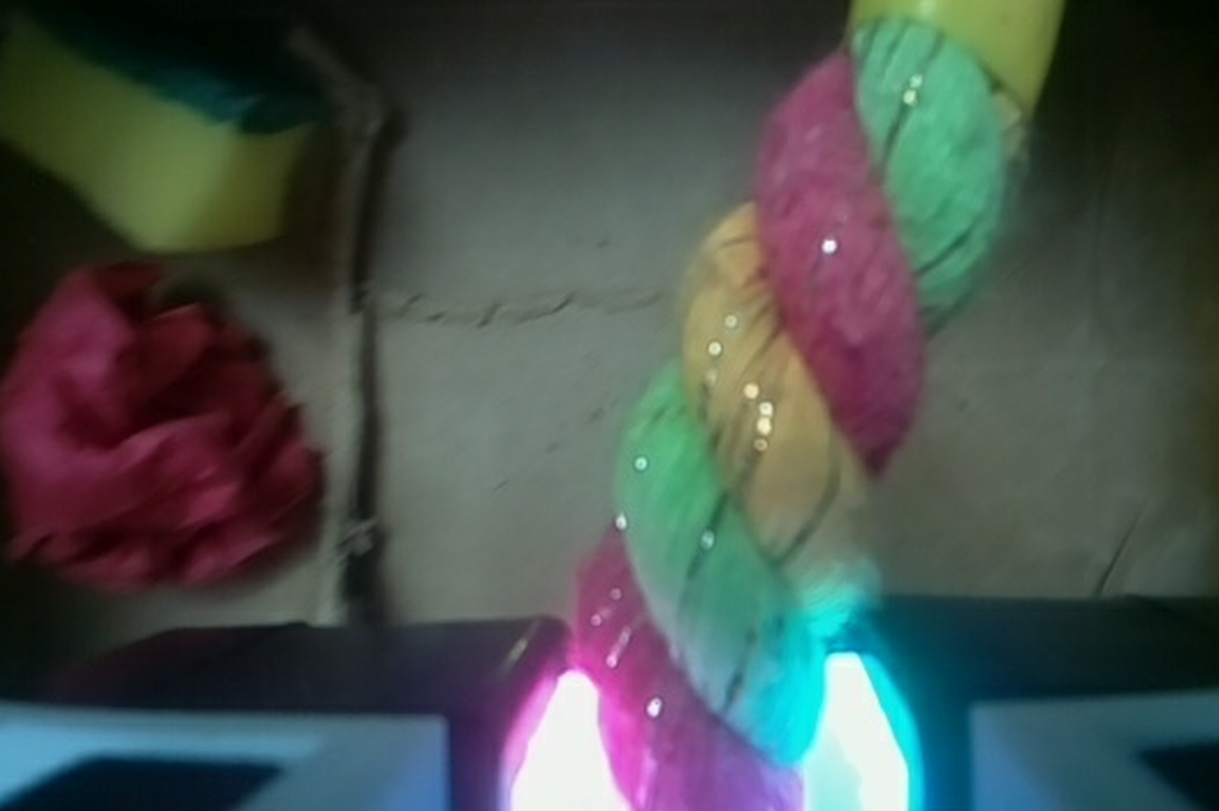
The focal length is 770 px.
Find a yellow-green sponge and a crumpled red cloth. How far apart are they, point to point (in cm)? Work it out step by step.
Yellow-green sponge: pixel (147, 147), depth ≈ 11.5 cm
Crumpled red cloth: pixel (147, 427), depth ≈ 12.9 cm
Difference in the image plane ≈ 4.6 cm
Depth difference = 12.9 - 11.5 = 1.4 cm
Straight-line distance = sqrt(difference in the image plane^2 + depth difference^2) = sqrt(4.6^2 + 1.4^2) = 4.8 cm
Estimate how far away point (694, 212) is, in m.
0.164
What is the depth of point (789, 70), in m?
0.159
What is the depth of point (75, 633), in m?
0.161
